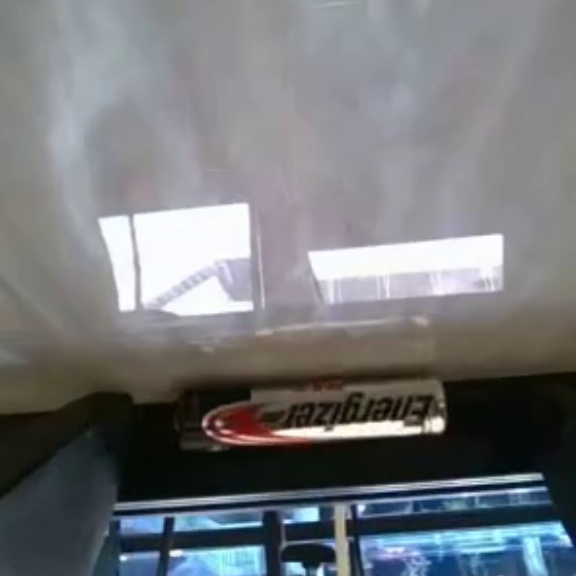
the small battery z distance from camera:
10.1 centimeters
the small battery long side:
4.3 centimeters
